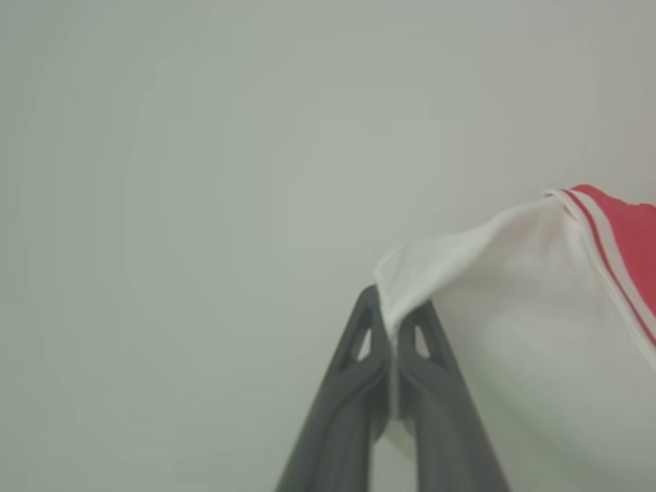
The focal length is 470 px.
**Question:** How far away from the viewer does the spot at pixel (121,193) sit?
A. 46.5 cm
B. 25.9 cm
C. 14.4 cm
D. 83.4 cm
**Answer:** B

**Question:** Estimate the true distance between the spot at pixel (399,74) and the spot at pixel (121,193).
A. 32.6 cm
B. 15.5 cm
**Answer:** B

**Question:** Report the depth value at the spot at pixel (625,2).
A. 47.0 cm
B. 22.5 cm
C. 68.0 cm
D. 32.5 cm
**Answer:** B

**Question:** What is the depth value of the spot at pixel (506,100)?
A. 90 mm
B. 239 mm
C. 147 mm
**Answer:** B

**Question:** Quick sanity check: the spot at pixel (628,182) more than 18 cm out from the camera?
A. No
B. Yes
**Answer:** B

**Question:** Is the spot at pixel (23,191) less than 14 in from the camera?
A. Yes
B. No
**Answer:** A

